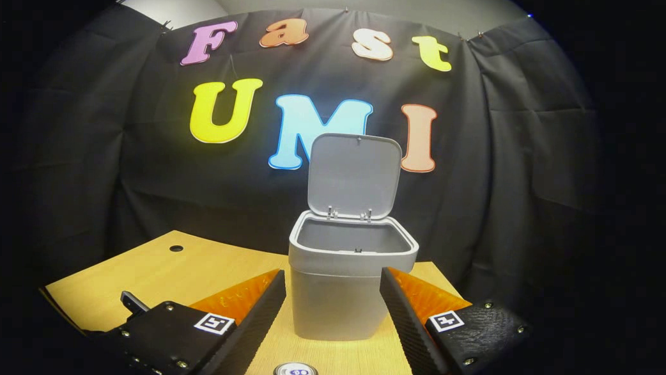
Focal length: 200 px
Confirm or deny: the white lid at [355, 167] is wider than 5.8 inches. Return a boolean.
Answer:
True
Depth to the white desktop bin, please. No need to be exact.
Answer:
17 inches
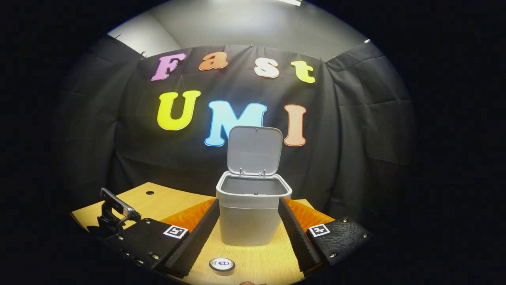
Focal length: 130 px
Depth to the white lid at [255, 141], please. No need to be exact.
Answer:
17 inches
